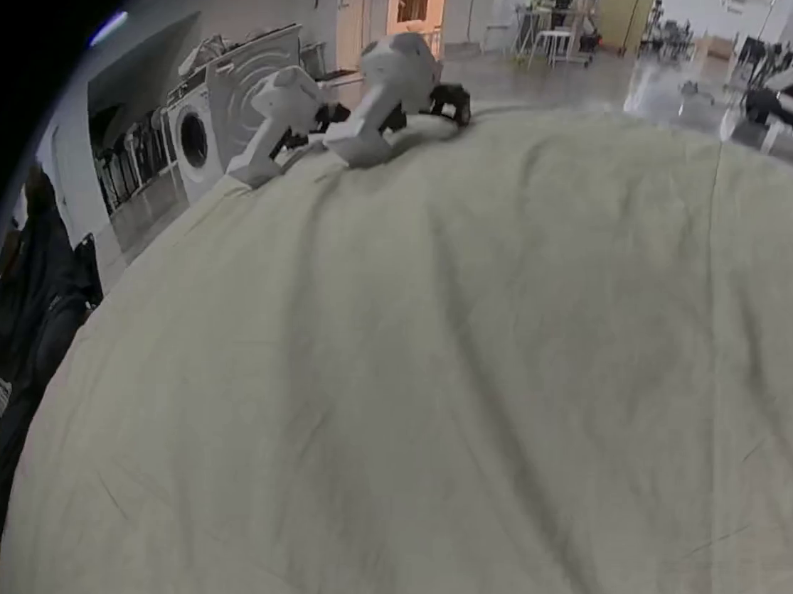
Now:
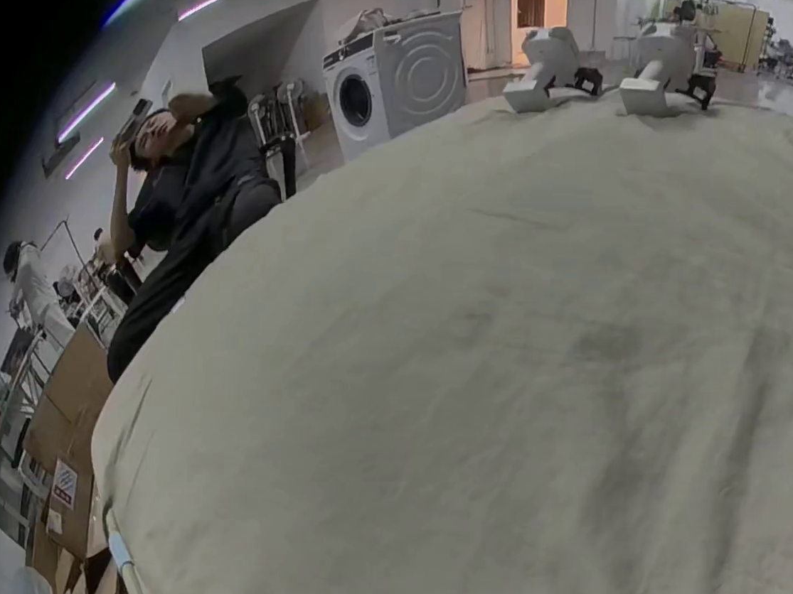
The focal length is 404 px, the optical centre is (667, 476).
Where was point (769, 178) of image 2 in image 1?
[411, 255]
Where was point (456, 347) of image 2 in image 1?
out of view
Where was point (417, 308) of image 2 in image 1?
out of view
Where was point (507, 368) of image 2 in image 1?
out of view
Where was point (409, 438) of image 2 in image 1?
out of view
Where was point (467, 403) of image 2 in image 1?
out of view
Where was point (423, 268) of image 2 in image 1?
out of view
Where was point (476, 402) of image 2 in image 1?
out of view
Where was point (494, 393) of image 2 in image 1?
out of view
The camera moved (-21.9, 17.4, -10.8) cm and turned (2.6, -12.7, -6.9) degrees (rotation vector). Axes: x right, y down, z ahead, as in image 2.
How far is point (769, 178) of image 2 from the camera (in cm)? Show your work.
Same point in image 1: (411, 255)
Lens distortion: too large to triangulate
Depth ≈ 36.4 cm
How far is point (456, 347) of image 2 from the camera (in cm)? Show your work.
Same point in image 1: out of view, so can't triangulate
Depth ≈ 19.2 cm
